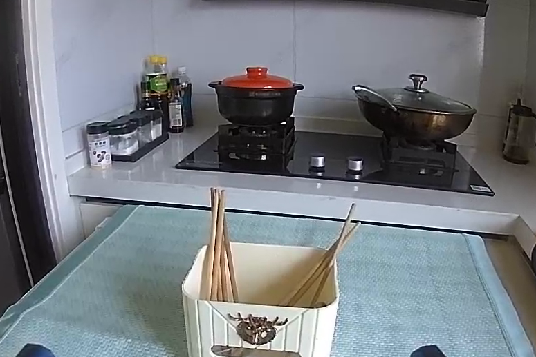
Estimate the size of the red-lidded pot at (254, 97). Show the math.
True span ≈ 21.2 cm
Opposite edges: (219, 112), (295, 83)
Span in the image = √((295 - 219)² + (112 - 83)²) = 81 px
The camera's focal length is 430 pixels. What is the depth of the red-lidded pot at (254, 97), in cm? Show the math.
Depth = focal length · true span / span in the image = 430 · 21.2 / 81 = 112.5 cm
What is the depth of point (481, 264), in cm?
67.6
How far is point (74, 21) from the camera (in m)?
0.905
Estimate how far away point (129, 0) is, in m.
1.148
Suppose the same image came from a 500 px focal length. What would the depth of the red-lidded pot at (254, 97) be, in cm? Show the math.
Depth = focal length · true span / span in the image = 500 · 21.2 / 81 = 130.9 cm
